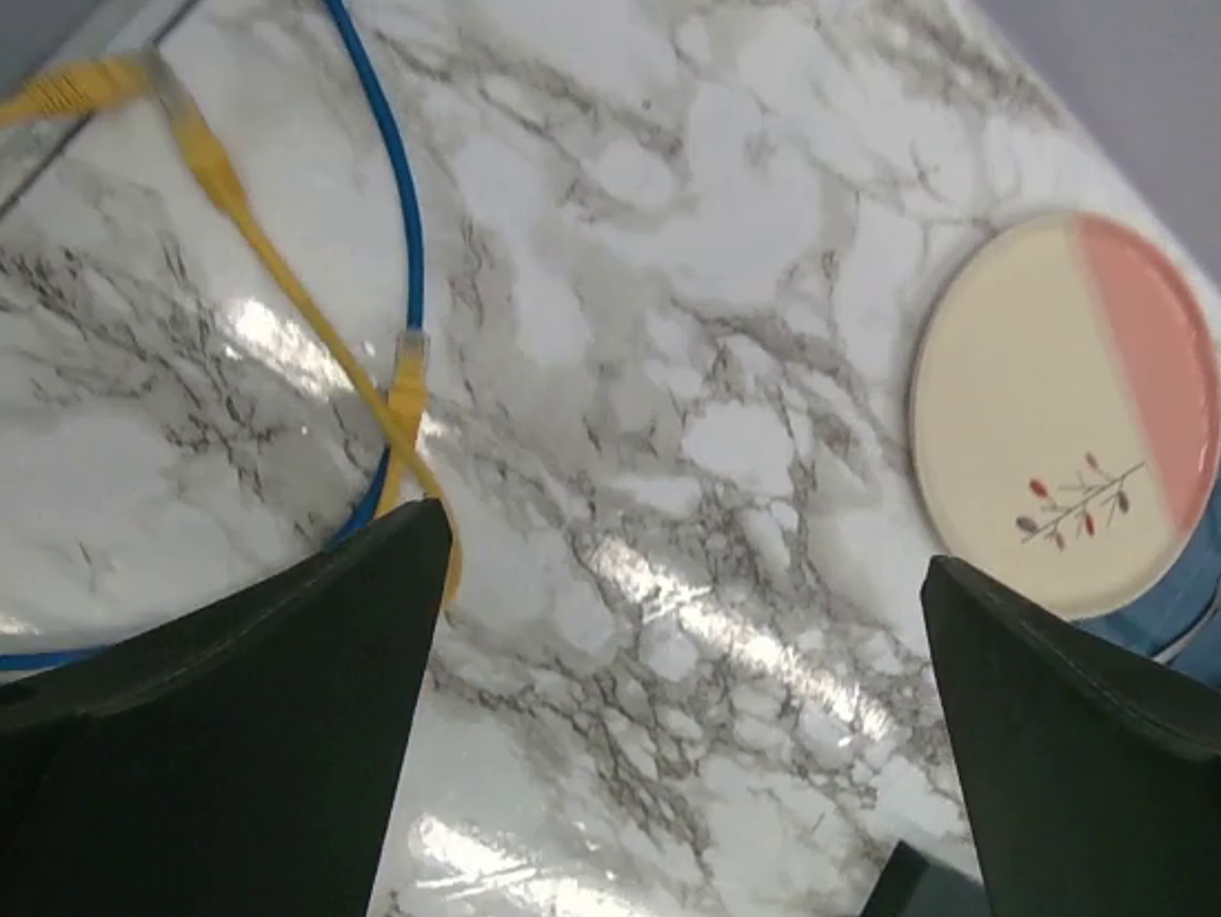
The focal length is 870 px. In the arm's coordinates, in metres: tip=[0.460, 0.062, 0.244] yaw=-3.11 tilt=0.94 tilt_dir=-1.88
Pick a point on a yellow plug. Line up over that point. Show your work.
Yellow plug: pixel (76, 89)
Spot straight below the gripper: (476, 511)
Error right in the image ≈ -0.130 m
Error up in the image ≈ 0.142 m
Image right, in the arm's axes = (cos(yaw), sin(yaw)) = (cos(-3.11), sin(-3.11)) = (-1.000, -0.032)
Image up, in the arm's axes = (-sin(yaw), cos(yaw)) = (0.032, -1.000)
Move = error right × image right + error up × image up = -0.130 × (-1.000, -0.032) + 0.142 × (0.032, -1.000) = (0.135, -0.138) m
Target = tip + move = (0.460, 0.062) + (0.135, -0.138) = (0.595, -0.076) m
Length of the move = √(0.135² + (-0.138)²) = 0.193 m
Lined up before moving (within 0.02 m)? 0.193 ≥ 0.02, so no
